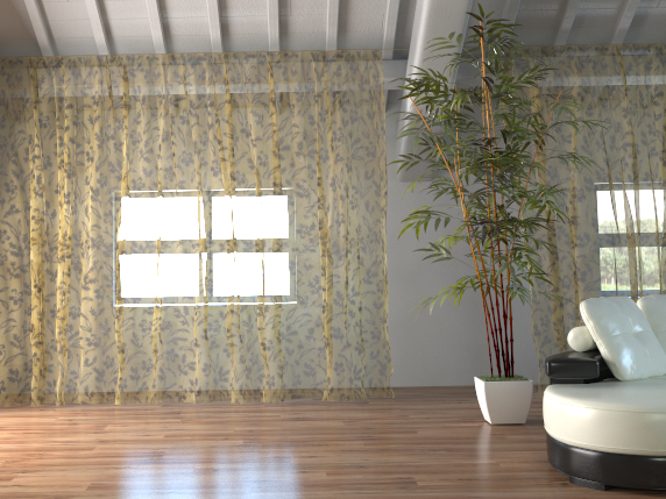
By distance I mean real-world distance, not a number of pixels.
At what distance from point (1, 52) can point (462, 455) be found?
4633 millimetres

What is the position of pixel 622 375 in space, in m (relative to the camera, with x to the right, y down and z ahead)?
(1.40, 0.61, 5.17)

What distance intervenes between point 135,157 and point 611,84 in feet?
23.1

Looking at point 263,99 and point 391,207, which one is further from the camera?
point 263,99

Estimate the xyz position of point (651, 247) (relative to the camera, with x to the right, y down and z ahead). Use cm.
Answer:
(385, -4, 1279)

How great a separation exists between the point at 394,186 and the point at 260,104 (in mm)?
6200

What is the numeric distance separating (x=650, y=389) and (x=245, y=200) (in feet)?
34.5

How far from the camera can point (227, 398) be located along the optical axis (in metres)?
14.4

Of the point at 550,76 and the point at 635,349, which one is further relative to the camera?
the point at 550,76

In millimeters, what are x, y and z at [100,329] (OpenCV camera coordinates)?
(-3469, 1198, 15365)

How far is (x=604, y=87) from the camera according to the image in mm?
13059

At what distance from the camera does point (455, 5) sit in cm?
652

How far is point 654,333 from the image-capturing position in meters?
5.57

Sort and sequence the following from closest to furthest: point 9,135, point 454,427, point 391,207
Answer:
point 454,427
point 391,207
point 9,135

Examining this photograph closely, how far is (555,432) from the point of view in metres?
4.78

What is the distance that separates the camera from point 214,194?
14.7m

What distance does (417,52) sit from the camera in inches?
274

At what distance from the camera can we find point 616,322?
17.3ft

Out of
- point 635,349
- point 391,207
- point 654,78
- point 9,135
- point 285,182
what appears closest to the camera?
point 635,349

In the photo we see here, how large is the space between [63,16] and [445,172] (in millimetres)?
3268

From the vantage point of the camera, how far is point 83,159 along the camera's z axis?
630 inches

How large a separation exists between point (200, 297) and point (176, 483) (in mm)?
10234

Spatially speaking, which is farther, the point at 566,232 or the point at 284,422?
the point at 566,232
